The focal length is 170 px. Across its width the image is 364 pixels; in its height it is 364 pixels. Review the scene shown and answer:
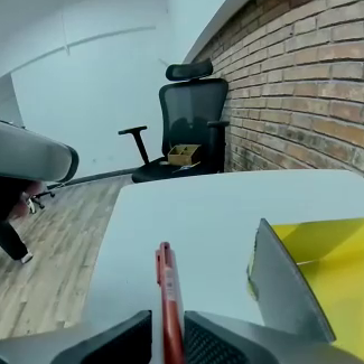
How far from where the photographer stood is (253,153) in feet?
3.127

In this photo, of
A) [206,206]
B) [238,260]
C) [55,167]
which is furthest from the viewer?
[206,206]

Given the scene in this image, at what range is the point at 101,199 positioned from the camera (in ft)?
6.556

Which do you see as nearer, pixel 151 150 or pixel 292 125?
pixel 292 125

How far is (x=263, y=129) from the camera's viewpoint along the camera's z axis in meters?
0.834

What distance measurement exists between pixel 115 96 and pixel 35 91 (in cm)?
122.7

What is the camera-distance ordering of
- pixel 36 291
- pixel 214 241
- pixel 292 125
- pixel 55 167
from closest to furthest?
pixel 55 167 < pixel 214 241 < pixel 292 125 < pixel 36 291

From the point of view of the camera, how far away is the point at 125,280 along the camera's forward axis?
0.127 metres

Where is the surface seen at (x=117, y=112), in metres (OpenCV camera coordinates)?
(-0.896, -1.019, 2.342)

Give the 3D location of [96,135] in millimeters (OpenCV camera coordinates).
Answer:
(-1238, -743, 2399)

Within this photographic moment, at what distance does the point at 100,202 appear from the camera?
1.915 metres

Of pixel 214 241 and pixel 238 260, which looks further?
pixel 214 241

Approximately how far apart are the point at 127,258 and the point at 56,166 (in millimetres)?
111

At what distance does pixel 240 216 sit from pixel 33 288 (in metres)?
1.443

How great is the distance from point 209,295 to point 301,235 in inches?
3.41

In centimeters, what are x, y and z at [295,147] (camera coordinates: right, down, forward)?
(44.5, -15.4, 62.3)

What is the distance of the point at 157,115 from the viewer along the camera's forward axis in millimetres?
2461

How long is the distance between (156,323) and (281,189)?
0.275 m

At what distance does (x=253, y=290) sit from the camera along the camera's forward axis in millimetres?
110

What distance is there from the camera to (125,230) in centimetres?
19.6

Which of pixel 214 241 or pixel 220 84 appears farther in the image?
pixel 220 84

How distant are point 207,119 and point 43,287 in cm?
167.4

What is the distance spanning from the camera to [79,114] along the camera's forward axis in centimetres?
224.2
